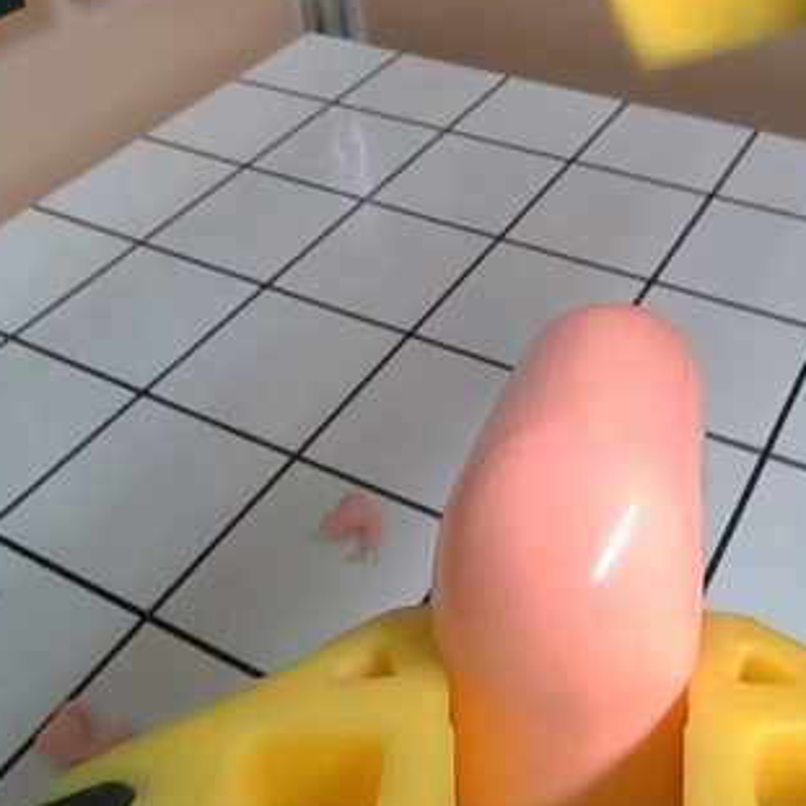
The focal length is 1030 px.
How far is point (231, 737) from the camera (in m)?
0.068
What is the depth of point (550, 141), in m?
0.717
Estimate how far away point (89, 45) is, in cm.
70.1
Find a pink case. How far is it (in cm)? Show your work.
Pixel: (574, 532)
Endpoints: (431, 612), (703, 612)
Size in pixels = 703 - 431 = 272 px
Actual size ~ 2.1 cm
Distance from the camera = focal length * actual size / size in pixels = 1030 * 2.1 / 272 = 8.0 cm
